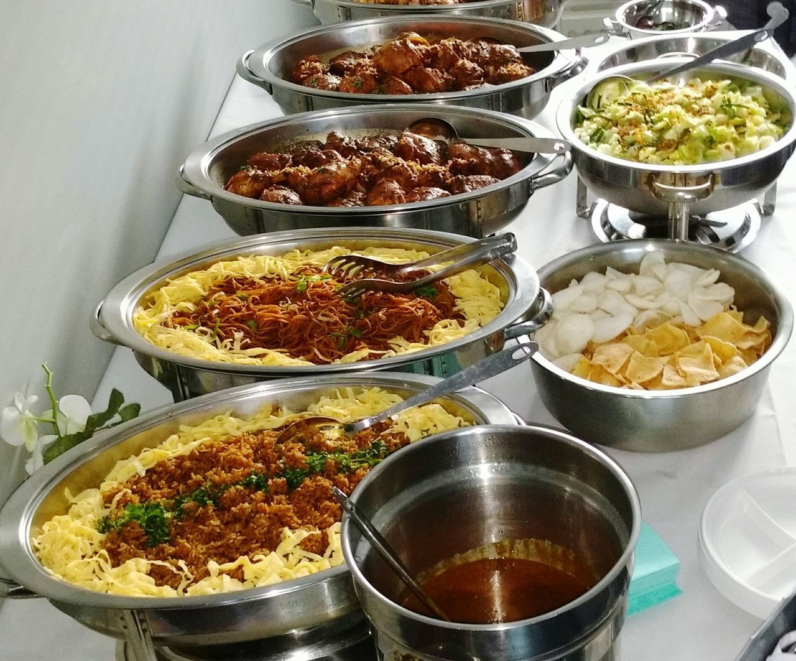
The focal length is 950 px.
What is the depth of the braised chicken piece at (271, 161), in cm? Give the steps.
Edge pixels: (246, 163), (291, 160)
True span across the line of sight ~ 9.6 cm
Span in the image = sqrt((291 - 246)**2 + (163 - 160)**2) = 45 px
Distance from the camera = focal length * true span / span in the image = 950 * 9.6 / 45 = 202.7 cm
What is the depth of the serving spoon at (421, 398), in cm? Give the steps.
Edge pixels: (276, 443), (533, 354)
True span across the line of sight ~ 33.8 cm
Span in the image = sqrt((533 - 276)**2 + (443 - 354)**2) = 272 px
Distance from the camera = focal length * true span / span in the image = 950 * 33.8 / 272 = 118.1 cm
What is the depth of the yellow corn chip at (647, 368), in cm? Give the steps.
Edge pixels: (627, 366), (661, 373)
True span across the line of sight ~ 5.2 cm
Span in the image = sqrt((661 - 627)**2 + (373 - 366)**2) = 35 px
Distance from the camera = focal length * true span / span in the image = 950 * 5.2 / 35 = 141.1 cm
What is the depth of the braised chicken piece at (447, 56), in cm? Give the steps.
Edge pixels: (432, 54), (464, 54)
True span across the line of sight ~ 8.3 cm
Span in the image = 464 - 432 = 32 px
Distance from the camera = focal length * true span / span in the image = 950 * 8.3 / 32 = 246.4 cm
